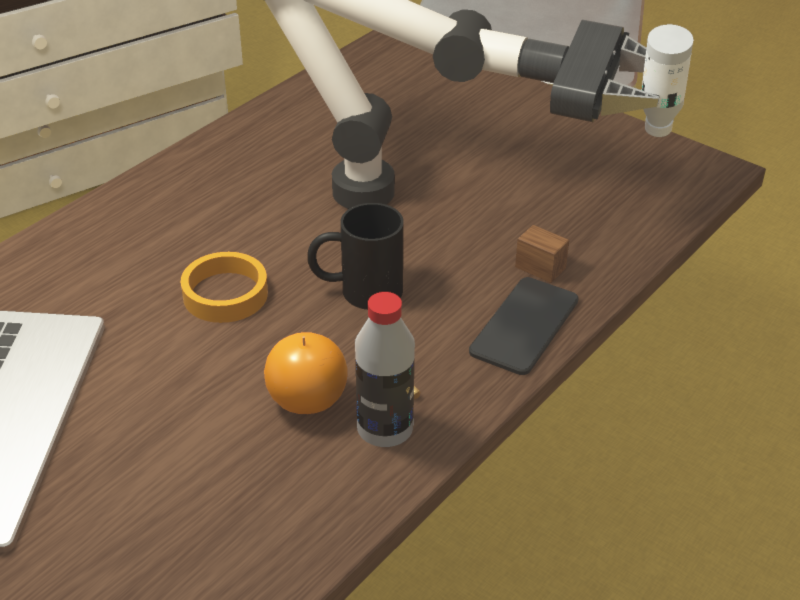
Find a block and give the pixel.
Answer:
(542, 253)

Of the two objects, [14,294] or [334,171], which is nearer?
[14,294]

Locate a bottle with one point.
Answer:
[666, 75]

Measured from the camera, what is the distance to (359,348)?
1080 mm

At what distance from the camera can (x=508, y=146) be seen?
1.542m

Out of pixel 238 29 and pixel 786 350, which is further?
pixel 238 29

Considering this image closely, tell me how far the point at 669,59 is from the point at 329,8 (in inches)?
14.48

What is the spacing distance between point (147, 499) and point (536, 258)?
1.648 ft

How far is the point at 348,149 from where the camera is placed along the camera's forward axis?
54.36 inches

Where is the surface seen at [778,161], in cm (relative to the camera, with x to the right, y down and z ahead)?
(88.3, -32.3, 278.1)

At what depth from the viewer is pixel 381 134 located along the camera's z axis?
1.371m

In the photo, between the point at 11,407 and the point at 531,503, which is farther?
the point at 531,503

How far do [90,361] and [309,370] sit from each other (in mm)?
253

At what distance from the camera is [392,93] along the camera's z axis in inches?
64.61

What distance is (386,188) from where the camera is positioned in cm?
142.0

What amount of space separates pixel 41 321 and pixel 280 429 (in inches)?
11.77

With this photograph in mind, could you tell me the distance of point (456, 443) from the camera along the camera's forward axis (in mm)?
1146

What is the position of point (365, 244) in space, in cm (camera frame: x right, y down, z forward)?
(-3.6, -5.8, 123.7)

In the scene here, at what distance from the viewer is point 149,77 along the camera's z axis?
2469mm
